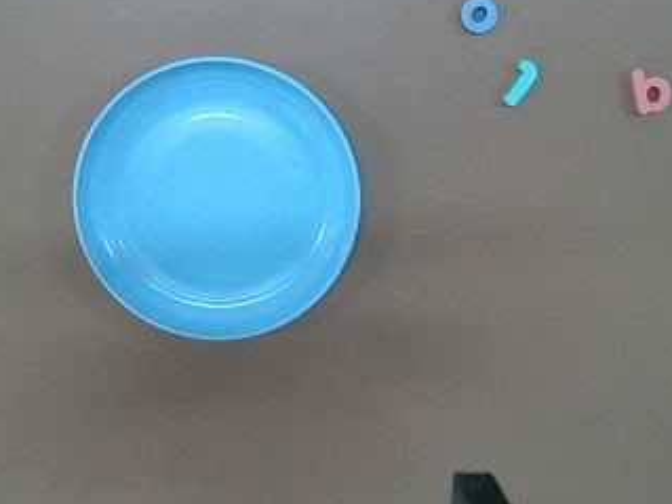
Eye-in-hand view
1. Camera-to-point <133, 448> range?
619 mm.
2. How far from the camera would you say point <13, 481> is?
617 mm.
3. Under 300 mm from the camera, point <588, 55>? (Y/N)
N.
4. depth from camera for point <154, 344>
602 mm.
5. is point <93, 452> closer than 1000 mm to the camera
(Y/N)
Y.
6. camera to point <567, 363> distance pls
631 mm.
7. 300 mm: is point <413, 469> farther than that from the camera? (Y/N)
Y.
